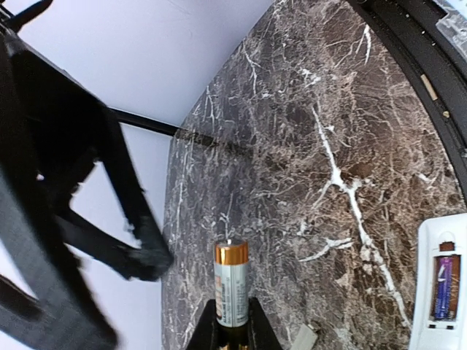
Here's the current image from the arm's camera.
**What translation, sideways and vertical only, points the jaws at the battery located at (231,281), in m? Round it. Return JSON. Count left and up as positive.**
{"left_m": 0.00, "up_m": 0.03}

